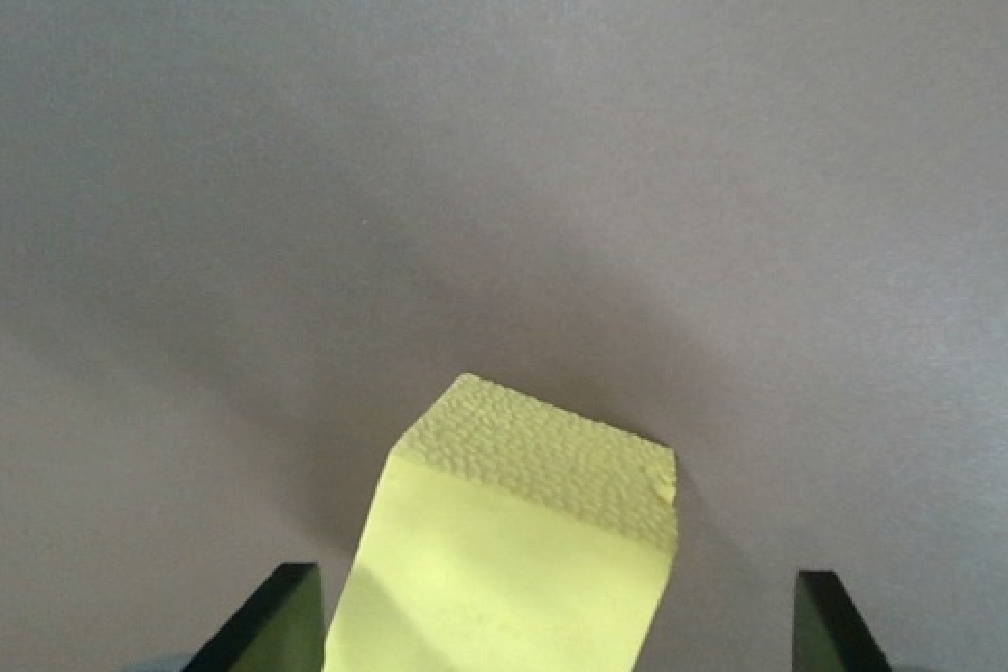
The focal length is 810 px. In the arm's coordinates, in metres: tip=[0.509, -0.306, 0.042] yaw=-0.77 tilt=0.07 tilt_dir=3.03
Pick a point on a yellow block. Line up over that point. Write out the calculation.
Yellow block: pixel (509, 577)
Spot straight below the gripper: (559, 611)
Offset right in the image ≈ -0.008 m
Offset up in the image ≈ 0.011 m
Image right, in the arm's axes = (cos(yaw), sin(yaw)) = (cos(-0.77), sin(-0.77)) = (0.718, -0.696)
Image up, in the arm's axes = (-sin(yaw), cos(yaw)) = (0.696, 0.718)
Move = offset right × image right + offset up × image up = -0.008 × (0.718, -0.696) + 0.011 × (0.696, 0.718) = (0.002, 0.013) m
Goal = tip + move = (0.509, -0.306) + (0.002, 0.013) = (0.511, -0.293) m
Distance to move = √(0.002² + 0.013²) = 0.013 m
Lined up already (within 0.02 m)? 0.013 < 0.02, so yes
